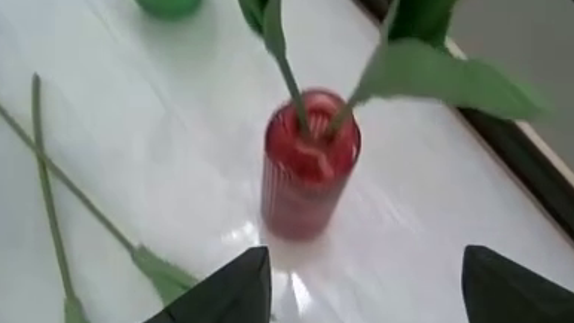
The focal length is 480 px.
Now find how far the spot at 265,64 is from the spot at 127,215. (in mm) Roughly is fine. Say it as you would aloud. one hundred sixty-four millimetres
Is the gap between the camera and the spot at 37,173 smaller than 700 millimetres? yes
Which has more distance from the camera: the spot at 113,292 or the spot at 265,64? the spot at 265,64
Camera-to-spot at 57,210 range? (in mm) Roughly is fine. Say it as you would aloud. three hundred forty-six millimetres
